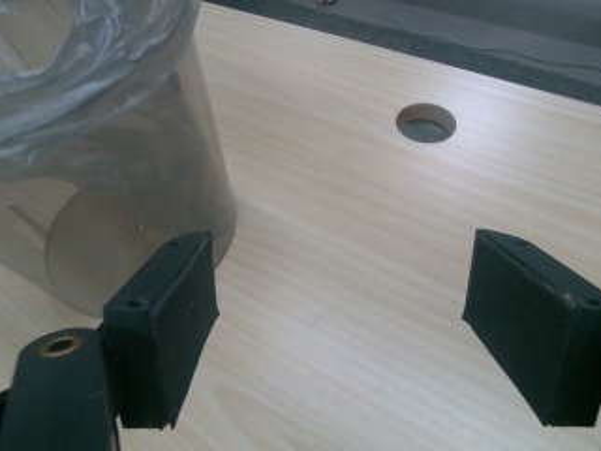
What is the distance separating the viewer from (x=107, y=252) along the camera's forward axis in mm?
202

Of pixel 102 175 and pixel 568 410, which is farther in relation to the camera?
pixel 102 175

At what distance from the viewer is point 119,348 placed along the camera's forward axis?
0.224 feet

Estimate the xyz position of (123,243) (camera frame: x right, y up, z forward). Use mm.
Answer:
(-87, -9, 201)

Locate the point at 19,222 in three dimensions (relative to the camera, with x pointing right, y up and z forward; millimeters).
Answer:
(-115, 1, 167)

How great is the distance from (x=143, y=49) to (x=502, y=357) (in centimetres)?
15.4

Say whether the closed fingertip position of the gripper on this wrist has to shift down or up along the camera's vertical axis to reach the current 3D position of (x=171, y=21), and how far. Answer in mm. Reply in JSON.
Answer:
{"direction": "up", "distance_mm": 90}

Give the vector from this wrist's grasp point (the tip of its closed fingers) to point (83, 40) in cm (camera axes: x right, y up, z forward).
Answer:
(-8.9, 7.6, 3.7)

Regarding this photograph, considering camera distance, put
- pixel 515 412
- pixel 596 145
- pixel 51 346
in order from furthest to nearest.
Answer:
pixel 596 145, pixel 515 412, pixel 51 346

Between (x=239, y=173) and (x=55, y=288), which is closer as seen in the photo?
(x=55, y=288)

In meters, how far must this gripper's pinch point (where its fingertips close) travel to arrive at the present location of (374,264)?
0.165

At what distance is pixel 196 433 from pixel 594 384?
0.206 metres

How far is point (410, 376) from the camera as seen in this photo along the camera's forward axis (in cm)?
23.0

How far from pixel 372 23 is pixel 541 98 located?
1396mm

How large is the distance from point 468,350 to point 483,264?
166mm

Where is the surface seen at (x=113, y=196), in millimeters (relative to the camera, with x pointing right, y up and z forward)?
(-81, 13, 176)

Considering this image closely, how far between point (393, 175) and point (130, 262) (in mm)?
198

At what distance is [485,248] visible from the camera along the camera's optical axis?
0.092 meters

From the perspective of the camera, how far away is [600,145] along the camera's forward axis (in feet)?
1.036

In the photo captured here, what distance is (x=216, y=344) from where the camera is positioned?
24.9 centimetres

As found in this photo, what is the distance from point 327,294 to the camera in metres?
0.262

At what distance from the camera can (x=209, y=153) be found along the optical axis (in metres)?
0.224

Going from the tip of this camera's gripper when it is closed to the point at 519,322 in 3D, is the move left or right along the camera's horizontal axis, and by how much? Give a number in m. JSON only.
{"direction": "right", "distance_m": 0.034}

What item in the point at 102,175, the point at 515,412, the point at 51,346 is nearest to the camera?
the point at 51,346

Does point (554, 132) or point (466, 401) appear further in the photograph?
point (554, 132)

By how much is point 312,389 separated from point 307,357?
0.72 inches

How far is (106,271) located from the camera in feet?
0.701
